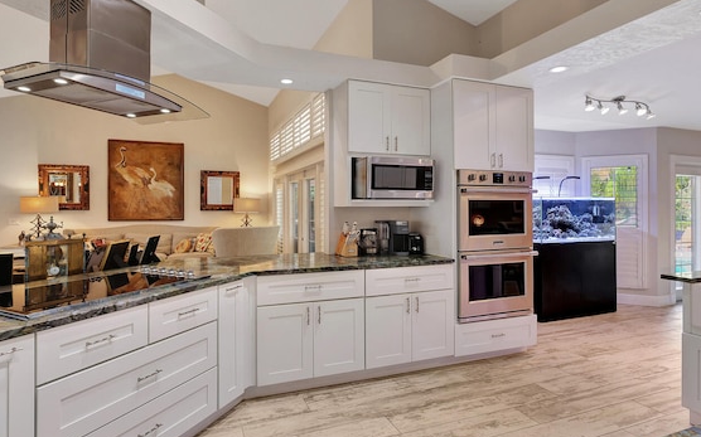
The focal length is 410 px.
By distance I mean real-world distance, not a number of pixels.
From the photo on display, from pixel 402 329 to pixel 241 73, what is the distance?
2377mm

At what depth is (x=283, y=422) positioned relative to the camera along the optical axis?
2470 mm

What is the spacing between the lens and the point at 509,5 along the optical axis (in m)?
3.66

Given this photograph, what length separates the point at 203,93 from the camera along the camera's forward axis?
301 inches

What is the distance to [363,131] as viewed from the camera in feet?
10.9

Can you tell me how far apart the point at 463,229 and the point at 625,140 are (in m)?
4.07

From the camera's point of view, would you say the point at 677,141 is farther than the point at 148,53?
Yes

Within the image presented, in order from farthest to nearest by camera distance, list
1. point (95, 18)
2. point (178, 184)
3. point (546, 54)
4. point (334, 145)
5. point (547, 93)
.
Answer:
point (178, 184) → point (547, 93) → point (334, 145) → point (546, 54) → point (95, 18)

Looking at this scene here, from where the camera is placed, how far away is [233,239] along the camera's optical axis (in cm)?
468

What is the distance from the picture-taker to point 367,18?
368cm

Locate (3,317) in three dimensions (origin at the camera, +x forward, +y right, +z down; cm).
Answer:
(150, -133, 38)

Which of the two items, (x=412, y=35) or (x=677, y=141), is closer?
(x=412, y=35)

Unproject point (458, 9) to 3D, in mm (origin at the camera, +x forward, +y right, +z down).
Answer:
(3885, 1015, -1980)

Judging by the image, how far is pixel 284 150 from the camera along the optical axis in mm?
6310

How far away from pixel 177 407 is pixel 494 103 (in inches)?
127

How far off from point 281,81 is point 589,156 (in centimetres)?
494

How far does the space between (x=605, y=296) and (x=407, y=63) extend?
12.8 ft

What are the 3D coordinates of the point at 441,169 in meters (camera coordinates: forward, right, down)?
(3.49, 0.78, -0.42)

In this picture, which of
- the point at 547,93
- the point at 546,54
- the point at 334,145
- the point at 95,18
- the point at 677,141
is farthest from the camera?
the point at 677,141

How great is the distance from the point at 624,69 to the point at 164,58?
13.1 ft

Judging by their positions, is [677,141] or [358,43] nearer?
[358,43]

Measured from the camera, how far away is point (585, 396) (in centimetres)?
286

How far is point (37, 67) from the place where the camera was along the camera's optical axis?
1695 millimetres
